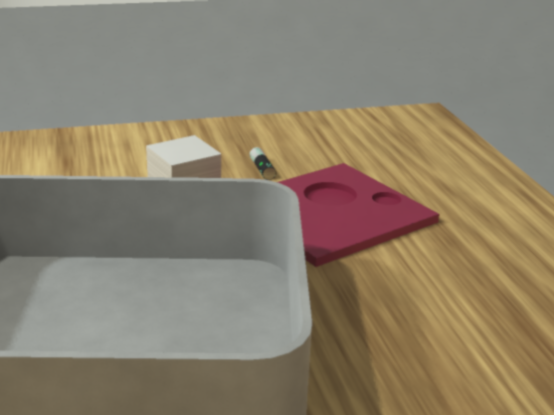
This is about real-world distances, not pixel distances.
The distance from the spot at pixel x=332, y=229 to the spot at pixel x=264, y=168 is 13.0 centimetres.
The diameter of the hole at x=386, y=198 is 2.7 centimetres.
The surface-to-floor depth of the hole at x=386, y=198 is 0.5 centimetres.
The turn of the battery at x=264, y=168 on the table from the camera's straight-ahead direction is 17°.
